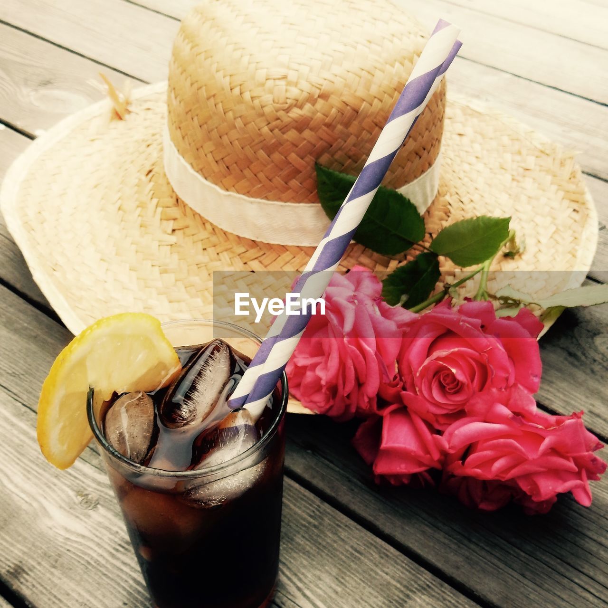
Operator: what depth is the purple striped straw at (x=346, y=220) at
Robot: approx. 355 millimetres
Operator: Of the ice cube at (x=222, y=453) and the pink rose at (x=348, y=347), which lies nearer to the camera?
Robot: the ice cube
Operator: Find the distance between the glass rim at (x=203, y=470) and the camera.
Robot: approx. 320 millimetres
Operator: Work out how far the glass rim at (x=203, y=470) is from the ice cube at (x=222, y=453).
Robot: approx. 20 millimetres
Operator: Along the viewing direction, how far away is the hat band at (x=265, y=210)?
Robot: approx. 495 millimetres
